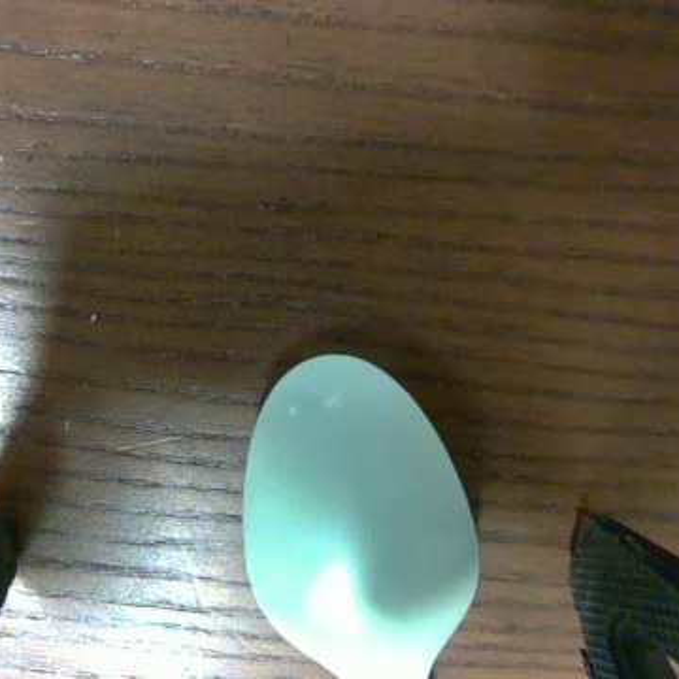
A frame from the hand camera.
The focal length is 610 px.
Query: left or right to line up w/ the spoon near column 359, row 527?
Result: Confirmed: right.
